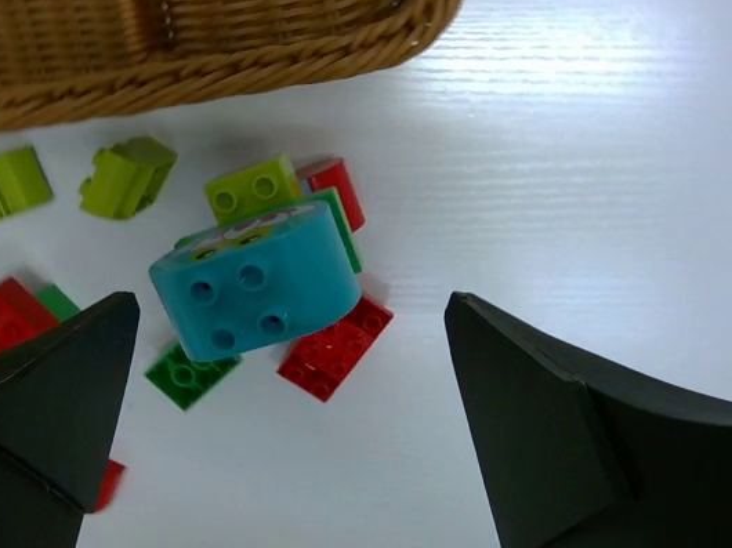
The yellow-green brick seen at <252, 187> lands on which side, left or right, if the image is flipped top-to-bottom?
left
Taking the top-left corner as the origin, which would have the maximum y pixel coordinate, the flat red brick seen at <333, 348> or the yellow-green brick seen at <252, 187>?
the flat red brick
